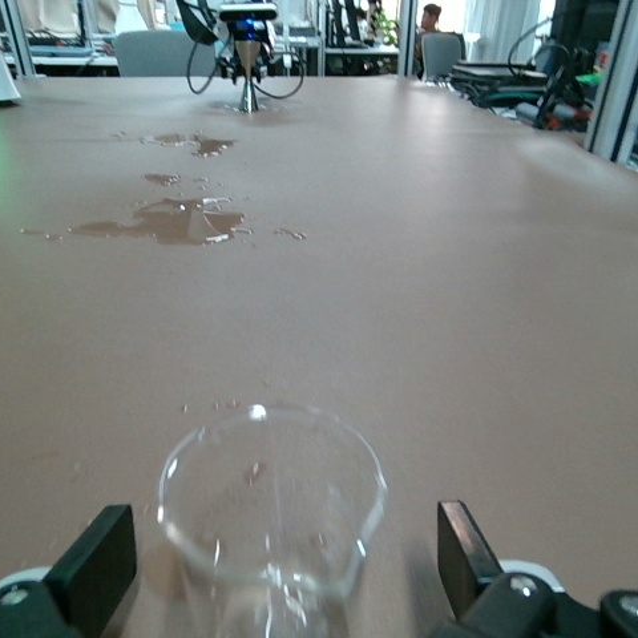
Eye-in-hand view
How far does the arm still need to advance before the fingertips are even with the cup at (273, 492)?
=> 2.1 cm
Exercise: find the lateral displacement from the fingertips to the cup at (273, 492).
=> left by 0.7 cm
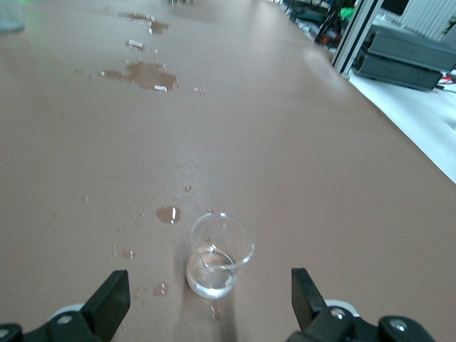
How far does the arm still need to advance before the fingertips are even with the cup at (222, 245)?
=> 11.0 cm
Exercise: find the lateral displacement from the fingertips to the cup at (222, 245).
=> right by 0.5 cm
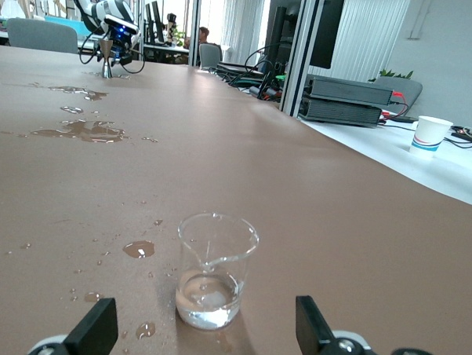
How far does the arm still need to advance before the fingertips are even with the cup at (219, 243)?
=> 11.3 cm
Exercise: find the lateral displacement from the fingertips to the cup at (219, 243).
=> right by 0.5 cm
